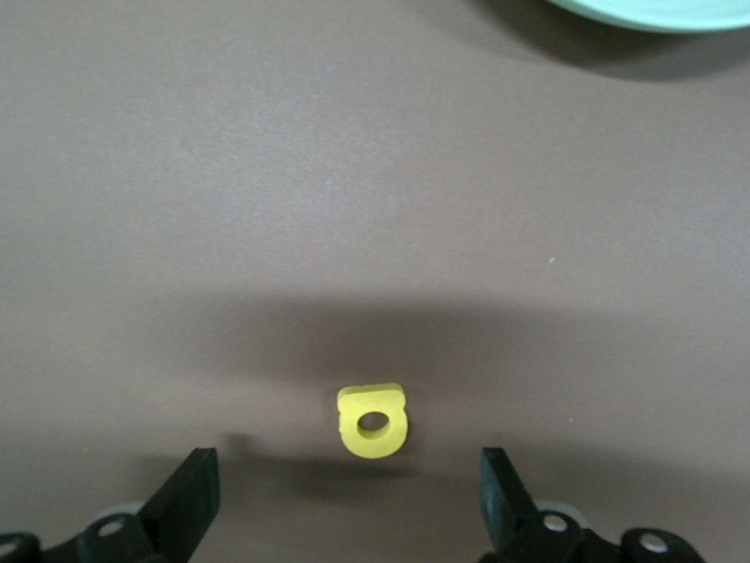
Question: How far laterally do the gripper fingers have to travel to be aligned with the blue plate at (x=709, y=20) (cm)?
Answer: Right: 10.9 cm.

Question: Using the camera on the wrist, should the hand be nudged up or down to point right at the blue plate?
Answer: Up.

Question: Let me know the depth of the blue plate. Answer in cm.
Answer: 13.5 cm.

